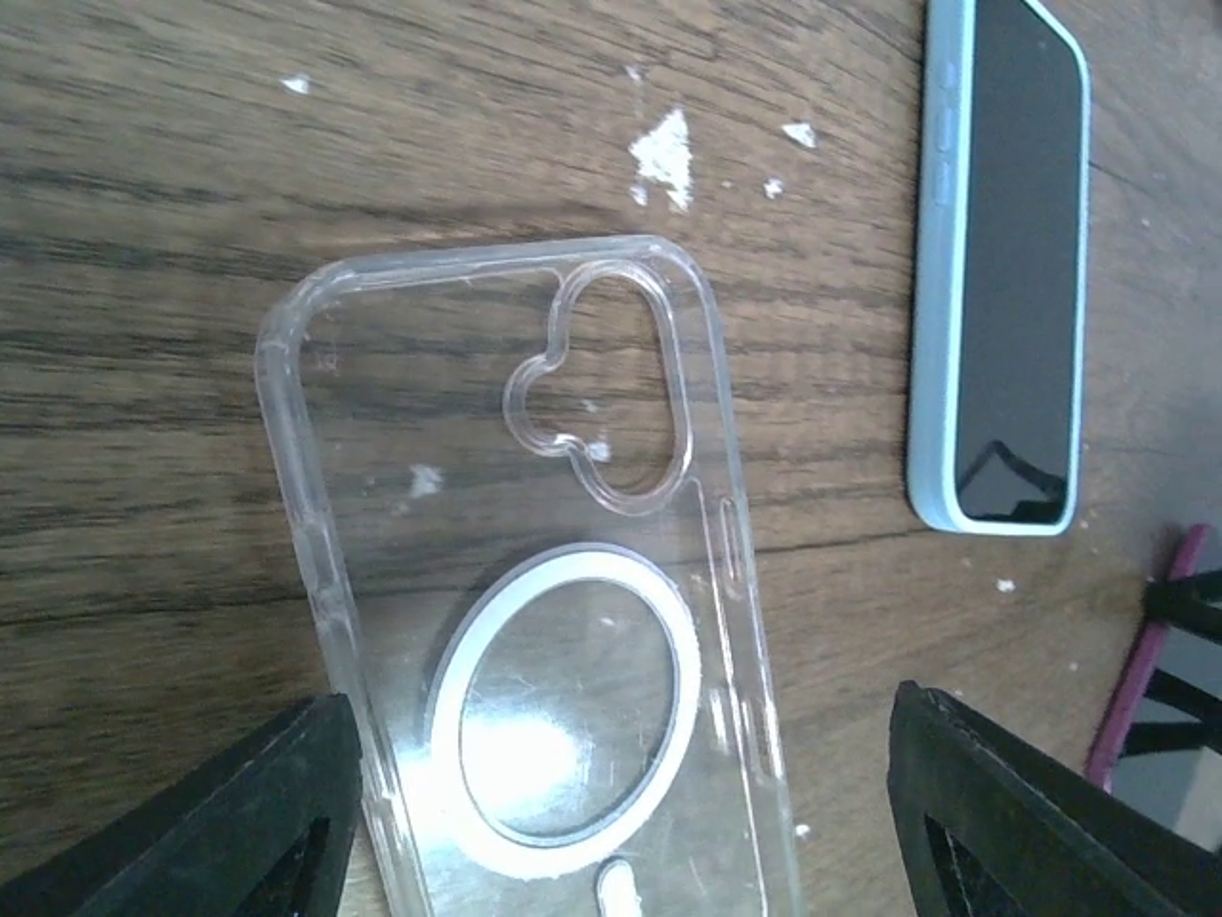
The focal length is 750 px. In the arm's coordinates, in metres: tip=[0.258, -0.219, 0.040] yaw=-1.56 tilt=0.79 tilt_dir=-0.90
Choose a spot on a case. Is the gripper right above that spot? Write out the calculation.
Case: pixel (516, 574)
Spot straight below the gripper: (499, 684)
Gap right in the image ≈ 0.003 m
Gap up in the image ≈ 0.018 m
Image right, in the arm's axes = (cos(yaw), sin(yaw)) = (cos(-1.56), sin(-1.56)) = (0.011, -1.000)
Image up, in the arm's axes = (-sin(yaw), cos(yaw)) = (1.000, 0.011)
Move = gap right * image right + gap up * image up = 0.003 * (0.011, -1.000) + 0.018 * (1.000, 0.011) = (0.018, -0.003) m
New position = tip + move = (0.258, -0.219) + (0.018, -0.003) = (0.276, -0.222) m
Length of the move = sqrt(0.018^2 + (-0.003)^2) = 0.018 m
Lined up (within 0.02 m)? 0.018 < 0.02, so yes
